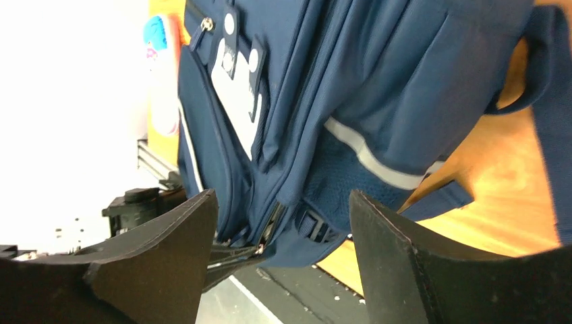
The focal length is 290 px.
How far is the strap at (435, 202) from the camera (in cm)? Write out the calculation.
Real size ≈ 2.0 cm
Edges: (430, 193), (441, 214)
Apparent size = √((441 − 430)² + (214 − 193)²) = 24 px
Depth = focal length × real size / apparent size = 290 × 2.0 / 24 = 24.2 cm
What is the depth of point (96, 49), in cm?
63.2
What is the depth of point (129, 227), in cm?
45.3
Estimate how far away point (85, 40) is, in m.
0.614
